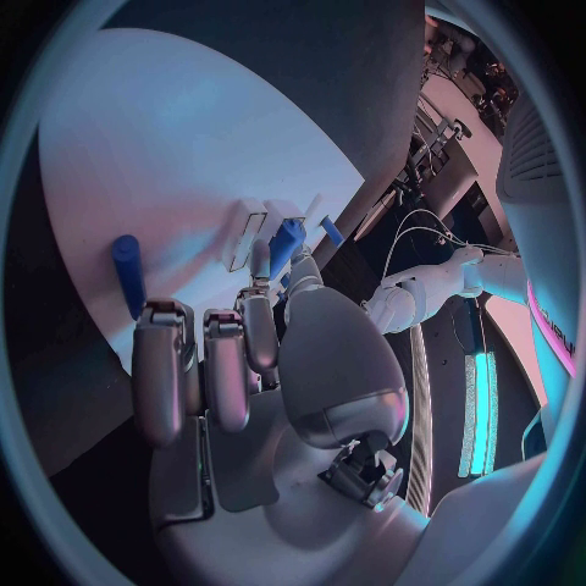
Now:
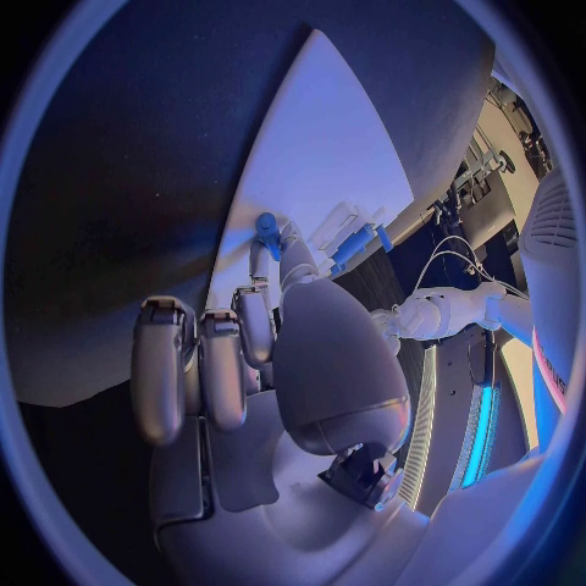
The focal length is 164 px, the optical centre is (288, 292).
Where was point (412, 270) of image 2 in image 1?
[379, 258]
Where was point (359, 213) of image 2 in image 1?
[273, 212]
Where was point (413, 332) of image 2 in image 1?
[386, 328]
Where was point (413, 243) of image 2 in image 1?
[379, 230]
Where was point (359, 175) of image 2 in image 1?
[244, 160]
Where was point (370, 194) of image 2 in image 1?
[286, 184]
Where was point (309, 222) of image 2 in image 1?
[198, 247]
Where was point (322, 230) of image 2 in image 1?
[229, 248]
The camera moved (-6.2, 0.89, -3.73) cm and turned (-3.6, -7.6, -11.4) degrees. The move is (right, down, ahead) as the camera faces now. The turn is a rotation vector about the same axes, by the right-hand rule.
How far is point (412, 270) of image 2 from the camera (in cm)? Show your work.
Match in image 1: (379, 258)
Lens distortion: too large to triangulate
Depth ≈ 226.5 cm
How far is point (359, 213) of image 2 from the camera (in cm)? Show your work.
Match in image 1: (273, 212)
Lens distortion: too large to triangulate
Depth ≈ 16.3 cm
